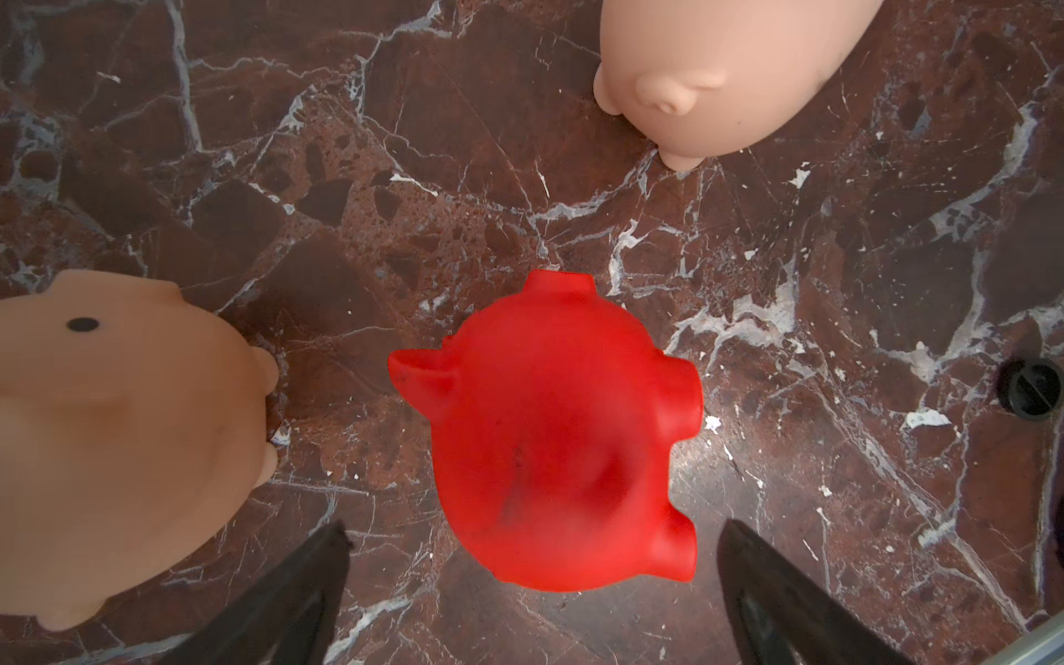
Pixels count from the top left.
1. To wedge a folded napkin into the gap between the red piggy bank located at 552,398 and the peach-tan plastic piggy bank located at 138,453, which side of the red piggy bank located at 552,398 should it go against, from the camera's view: right or left?
Options: right | left
left
2. If image x increased to the left instead, would the x of the peach-tan plastic piggy bank located at 138,453 minus the x of the red piggy bank located at 552,398 be negative or positive?
Options: positive | negative
positive
